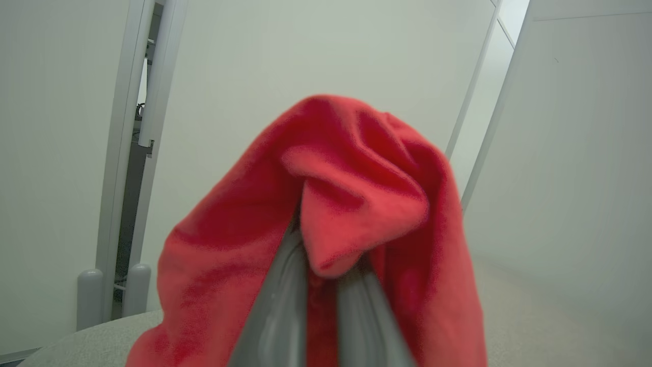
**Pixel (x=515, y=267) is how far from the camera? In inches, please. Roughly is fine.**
34

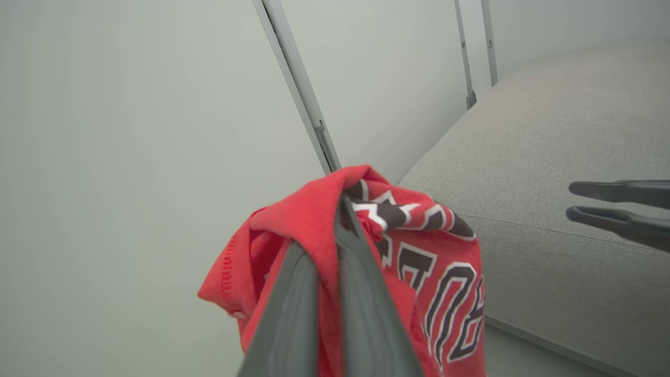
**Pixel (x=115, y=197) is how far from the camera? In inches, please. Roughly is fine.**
17

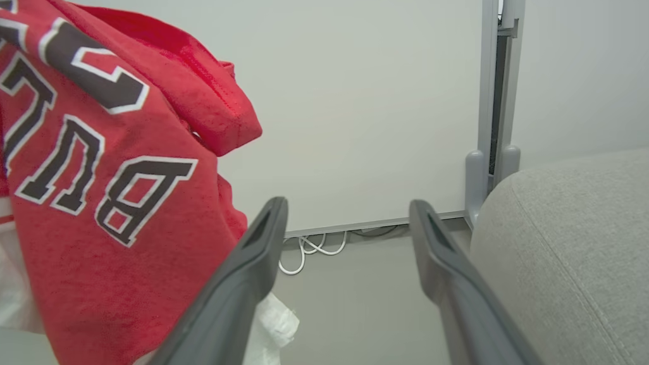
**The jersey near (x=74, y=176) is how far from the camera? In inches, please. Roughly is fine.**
6

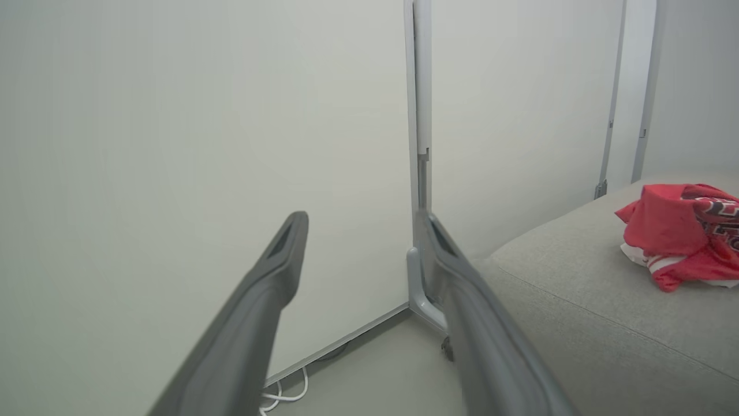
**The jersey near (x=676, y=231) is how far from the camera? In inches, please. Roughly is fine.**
13

